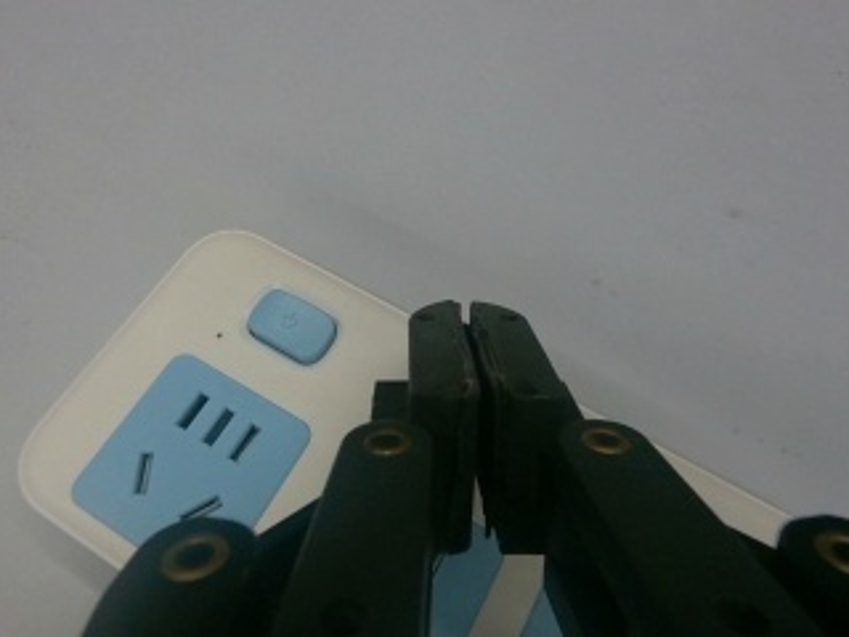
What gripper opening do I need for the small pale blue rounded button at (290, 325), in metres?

Around 0.012 m.

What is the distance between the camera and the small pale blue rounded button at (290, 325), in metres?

Around 0.120 m.

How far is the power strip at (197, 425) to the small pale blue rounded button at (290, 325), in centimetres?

Around 2.7 cm.

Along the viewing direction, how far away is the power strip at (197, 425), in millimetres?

Around 112 mm.

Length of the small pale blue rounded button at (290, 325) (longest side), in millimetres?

Around 19 mm.

